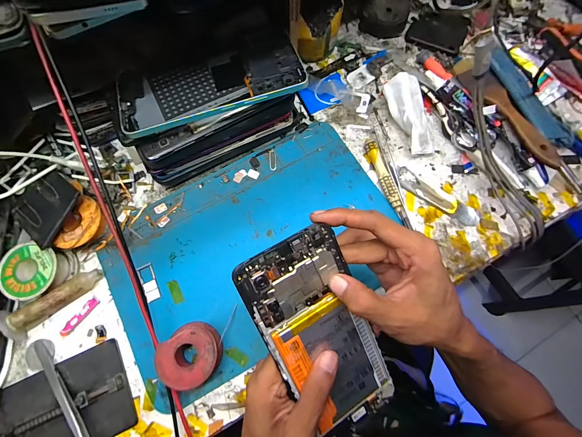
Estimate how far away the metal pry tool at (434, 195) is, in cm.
31.4
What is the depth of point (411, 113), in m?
0.310
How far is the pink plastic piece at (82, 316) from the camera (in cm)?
27.7
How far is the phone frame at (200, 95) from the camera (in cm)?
25.9
